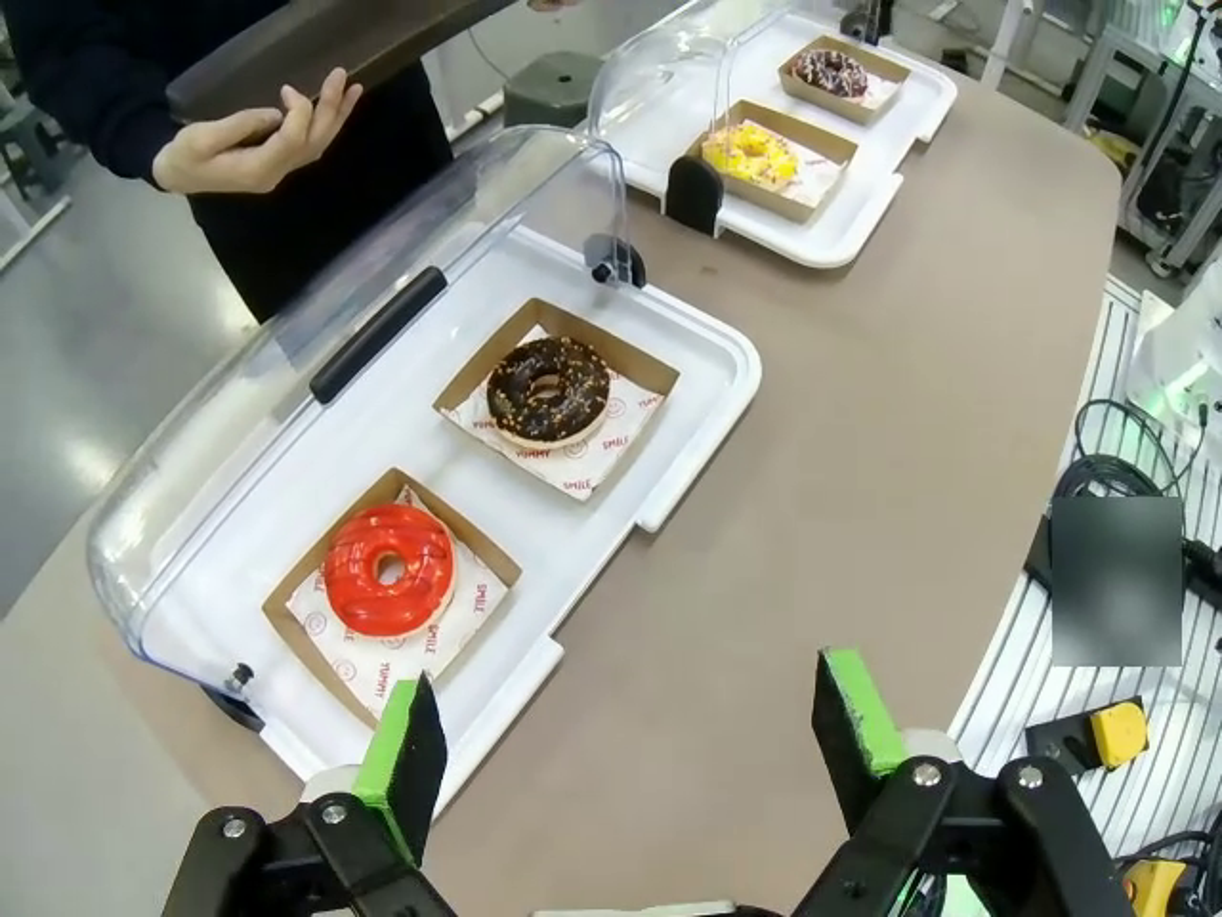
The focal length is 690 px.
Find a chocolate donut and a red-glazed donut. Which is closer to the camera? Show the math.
Chocolate donut: pixel (548, 390), depth ~ 51.4 cm
Red-glazed donut: pixel (401, 533), depth ~ 45.0 cm
Depths: 45.0 < 51.4
Closer: red-glazed donut
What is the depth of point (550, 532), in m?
0.486
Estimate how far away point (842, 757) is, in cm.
12.1
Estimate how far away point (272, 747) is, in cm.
40.3
